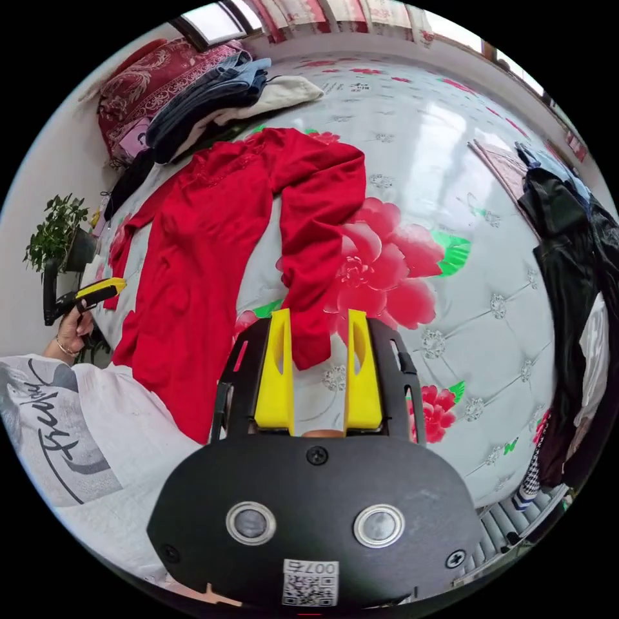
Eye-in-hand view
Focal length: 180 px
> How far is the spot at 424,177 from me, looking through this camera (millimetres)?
Roughly 206 mm
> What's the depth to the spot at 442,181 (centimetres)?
Roughly 20.0 cm
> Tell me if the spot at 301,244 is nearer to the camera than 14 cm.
No
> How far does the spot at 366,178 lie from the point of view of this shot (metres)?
Roughly 0.223 m
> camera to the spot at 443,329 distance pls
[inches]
Roughly 7.2 in
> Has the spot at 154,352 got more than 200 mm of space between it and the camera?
Yes
